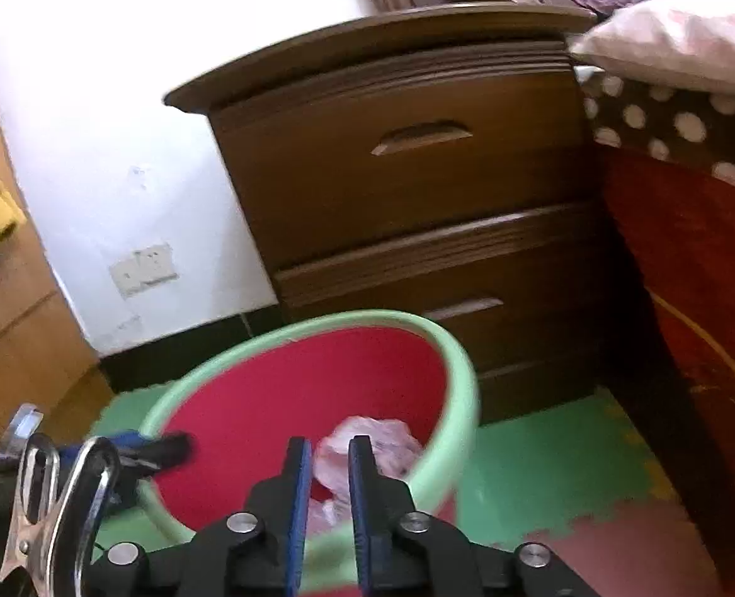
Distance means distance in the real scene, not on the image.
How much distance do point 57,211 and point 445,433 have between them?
0.98m

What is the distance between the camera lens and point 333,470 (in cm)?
34.7

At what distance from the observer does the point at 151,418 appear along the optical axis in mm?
261

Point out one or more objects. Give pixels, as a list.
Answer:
- red skirt [723,303]

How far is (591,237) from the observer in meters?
0.40

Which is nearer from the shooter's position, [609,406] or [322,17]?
[609,406]

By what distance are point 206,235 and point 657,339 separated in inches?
31.22

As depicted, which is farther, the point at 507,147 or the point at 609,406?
the point at 609,406

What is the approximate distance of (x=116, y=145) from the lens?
2.181 feet

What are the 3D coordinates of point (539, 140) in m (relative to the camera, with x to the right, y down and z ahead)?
(0.184, -0.172, 0.363)

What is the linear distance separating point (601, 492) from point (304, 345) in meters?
0.38

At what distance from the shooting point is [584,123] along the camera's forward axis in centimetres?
35.4

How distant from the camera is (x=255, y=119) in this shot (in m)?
0.34

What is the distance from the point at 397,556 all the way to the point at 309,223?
355 millimetres

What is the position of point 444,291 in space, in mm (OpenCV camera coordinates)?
(85, -8, 428)

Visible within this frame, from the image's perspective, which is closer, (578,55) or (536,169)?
(578,55)

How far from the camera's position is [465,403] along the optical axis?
210 millimetres

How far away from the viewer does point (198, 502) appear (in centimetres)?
25.4
